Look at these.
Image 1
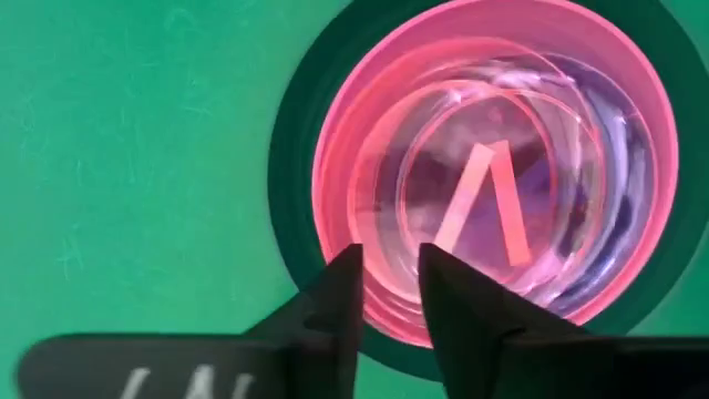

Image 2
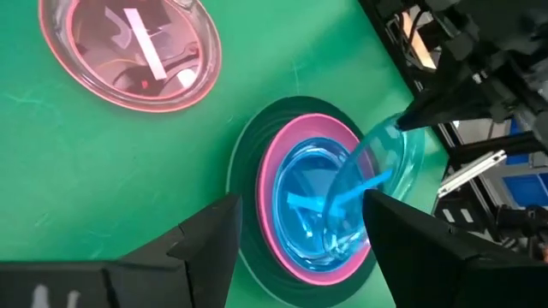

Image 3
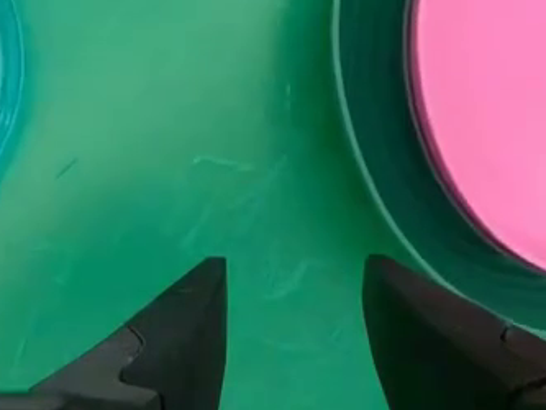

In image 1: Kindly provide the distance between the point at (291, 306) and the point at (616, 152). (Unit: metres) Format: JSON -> {"estimate_m": 0.217}
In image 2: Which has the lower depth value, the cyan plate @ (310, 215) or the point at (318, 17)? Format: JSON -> {"estimate": "cyan plate @ (310, 215)"}
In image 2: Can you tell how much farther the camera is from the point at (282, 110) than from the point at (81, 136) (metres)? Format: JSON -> {"estimate_m": 0.089}
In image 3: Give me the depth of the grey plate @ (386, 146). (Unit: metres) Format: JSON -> {"estimate_m": 0.229}
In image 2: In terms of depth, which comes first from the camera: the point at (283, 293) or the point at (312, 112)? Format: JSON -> {"estimate": "point at (283, 293)"}
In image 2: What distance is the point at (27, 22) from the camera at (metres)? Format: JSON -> {"estimate_m": 0.237}
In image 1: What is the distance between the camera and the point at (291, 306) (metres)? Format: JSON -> {"estimate_m": 0.068}
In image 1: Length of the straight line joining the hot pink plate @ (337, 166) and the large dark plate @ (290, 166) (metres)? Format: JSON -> {"estimate_m": 0.029}
